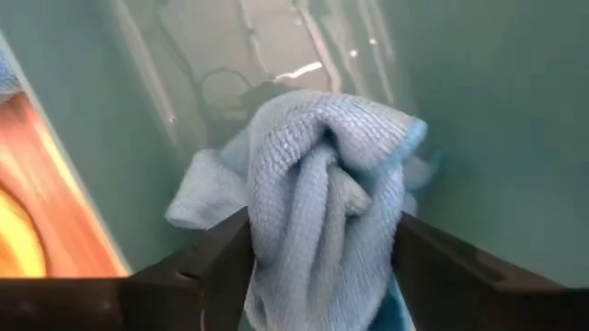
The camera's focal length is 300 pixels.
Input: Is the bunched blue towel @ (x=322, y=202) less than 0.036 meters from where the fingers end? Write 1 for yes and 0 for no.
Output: 1
